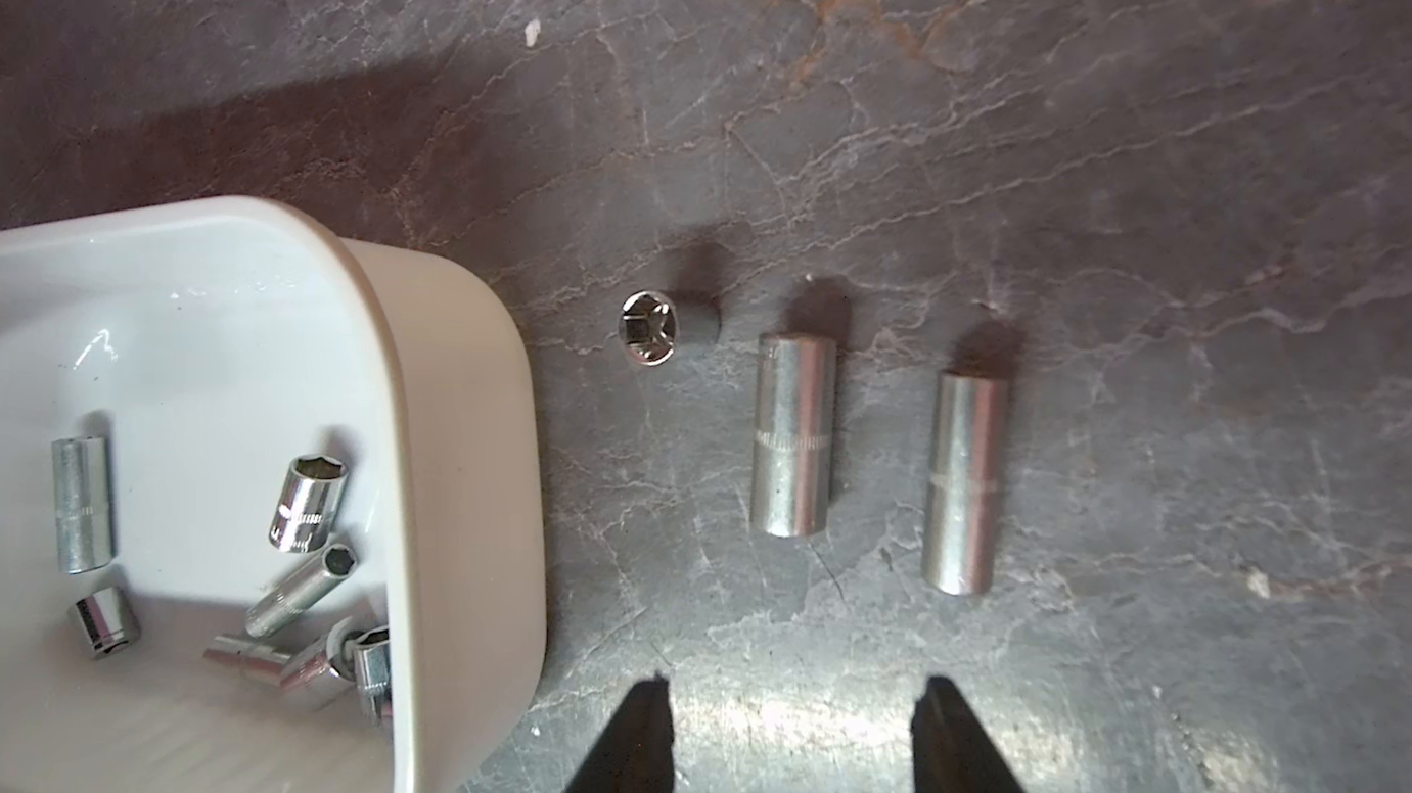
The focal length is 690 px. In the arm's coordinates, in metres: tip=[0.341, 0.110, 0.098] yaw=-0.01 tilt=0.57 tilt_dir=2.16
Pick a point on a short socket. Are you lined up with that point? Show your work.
Short socket: at (313, 485)
Going straight down, the gripper lands at: (903, 544)
Error right in the picture ≈ -0.192 m
Error up in the picture ≈ 0.002 m
Picture right, in the arm's axes = (cos(yaw), sin(yaw)) = (cos(-0.01), sin(-0.01)) = (1.000, -0.010)
Picture up, in the arm's axes = (-sin(yaw), cos(yaw)) = (0.010, 1.000)
Move = error right × picture right + error up × picture up = -0.192 × (1.000, -0.010) + 0.002 × (0.010, 1.000) = (-0.192, 0.004) m
Target = tip + move = (0.341, 0.110) + (-0.192, 0.004) = (0.149, 0.114) m
Distance to move = √((-0.192)² + 0.004²) = 0.192 m
Lined up (within 0.02 m)? 0.192 ≥ 0.02, so no
